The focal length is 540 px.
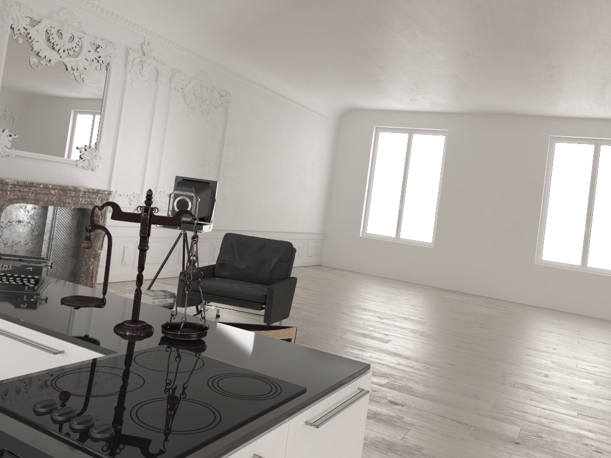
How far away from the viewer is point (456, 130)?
38.8ft

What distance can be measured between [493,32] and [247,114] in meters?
4.54

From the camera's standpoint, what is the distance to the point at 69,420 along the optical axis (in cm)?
113

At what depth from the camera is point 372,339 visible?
20.3ft

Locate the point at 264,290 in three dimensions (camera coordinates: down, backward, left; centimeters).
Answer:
(60, -540, 40)

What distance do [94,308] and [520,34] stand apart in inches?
246

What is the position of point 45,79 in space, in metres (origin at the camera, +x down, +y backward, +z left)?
(-1.69, -6.03, 2.94)

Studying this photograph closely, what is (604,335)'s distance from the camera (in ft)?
28.4

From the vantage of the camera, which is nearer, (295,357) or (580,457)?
(295,357)

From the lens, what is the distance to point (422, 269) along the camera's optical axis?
12122 mm

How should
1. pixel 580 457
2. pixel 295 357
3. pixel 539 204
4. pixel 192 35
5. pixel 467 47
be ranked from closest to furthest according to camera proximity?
pixel 295 357 < pixel 580 457 < pixel 467 47 < pixel 192 35 < pixel 539 204

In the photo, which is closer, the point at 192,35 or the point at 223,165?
the point at 192,35

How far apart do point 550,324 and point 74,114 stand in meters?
7.79

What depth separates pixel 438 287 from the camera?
1195cm

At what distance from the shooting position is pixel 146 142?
7.56 m

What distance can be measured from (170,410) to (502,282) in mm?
11029

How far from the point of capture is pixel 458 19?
6.31 meters

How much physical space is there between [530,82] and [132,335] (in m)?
8.40

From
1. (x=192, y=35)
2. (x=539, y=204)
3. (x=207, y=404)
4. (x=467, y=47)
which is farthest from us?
(x=539, y=204)

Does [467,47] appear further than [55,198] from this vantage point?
Yes

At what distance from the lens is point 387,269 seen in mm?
12484

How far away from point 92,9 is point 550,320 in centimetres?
851

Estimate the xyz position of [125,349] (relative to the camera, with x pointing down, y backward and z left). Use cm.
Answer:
(36, -166, 54)
